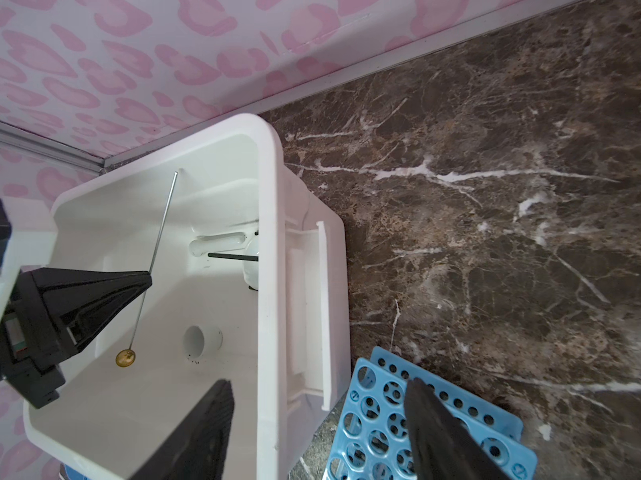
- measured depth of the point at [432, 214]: 27.6 cm
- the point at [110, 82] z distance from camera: 40.8 cm
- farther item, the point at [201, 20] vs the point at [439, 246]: the point at [201, 20]
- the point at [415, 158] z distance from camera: 29.1 cm
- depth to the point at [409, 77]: 30.6 cm
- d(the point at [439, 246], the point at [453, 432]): 22.0 cm
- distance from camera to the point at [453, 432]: 6.9 cm
